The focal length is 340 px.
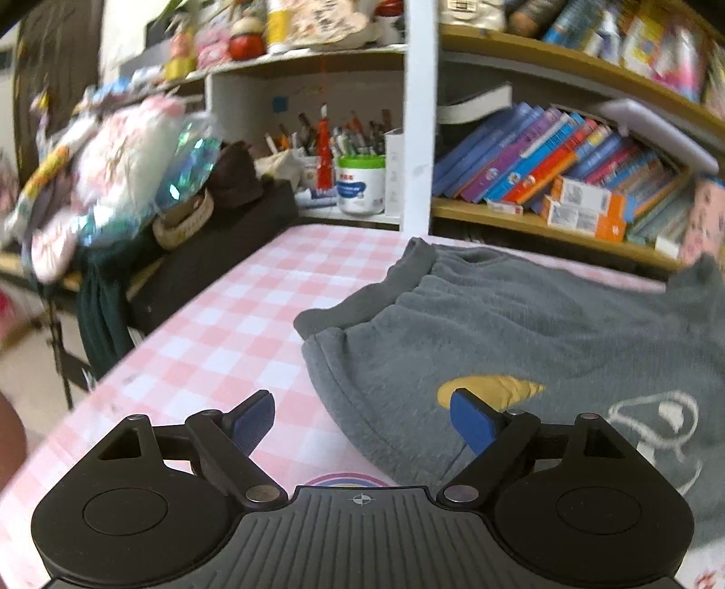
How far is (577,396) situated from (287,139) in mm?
704

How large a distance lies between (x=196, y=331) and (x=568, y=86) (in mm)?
672

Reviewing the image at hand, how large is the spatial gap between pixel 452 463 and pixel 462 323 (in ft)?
0.409

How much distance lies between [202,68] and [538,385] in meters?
0.750

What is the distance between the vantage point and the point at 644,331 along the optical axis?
233 millimetres

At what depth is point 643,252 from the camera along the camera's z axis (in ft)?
1.363

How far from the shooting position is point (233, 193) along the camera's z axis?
42.9 cm

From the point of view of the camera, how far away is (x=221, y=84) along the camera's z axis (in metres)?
0.526

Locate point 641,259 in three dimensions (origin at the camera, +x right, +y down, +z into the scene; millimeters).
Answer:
(466, -90, 420)

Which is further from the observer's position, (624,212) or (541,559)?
(624,212)

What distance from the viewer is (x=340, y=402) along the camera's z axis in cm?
19.5

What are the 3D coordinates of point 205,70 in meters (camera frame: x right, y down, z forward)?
(-0.310, -0.477, 0.483)

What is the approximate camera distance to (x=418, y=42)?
34.7cm

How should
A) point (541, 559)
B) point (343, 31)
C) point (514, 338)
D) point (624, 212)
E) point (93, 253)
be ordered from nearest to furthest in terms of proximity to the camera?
1. point (541, 559)
2. point (514, 338)
3. point (93, 253)
4. point (343, 31)
5. point (624, 212)

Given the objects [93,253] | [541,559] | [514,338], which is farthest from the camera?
[93,253]

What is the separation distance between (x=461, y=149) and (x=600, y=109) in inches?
10.48

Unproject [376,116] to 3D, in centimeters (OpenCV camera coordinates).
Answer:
(2.8, -43.7, 66.1)

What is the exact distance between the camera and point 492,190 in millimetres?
509

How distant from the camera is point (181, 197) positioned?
351 millimetres

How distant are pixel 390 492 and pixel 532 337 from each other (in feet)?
0.687

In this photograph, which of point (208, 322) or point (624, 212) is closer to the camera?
point (208, 322)

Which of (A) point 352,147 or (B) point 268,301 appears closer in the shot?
(B) point 268,301

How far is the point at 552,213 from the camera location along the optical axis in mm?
450
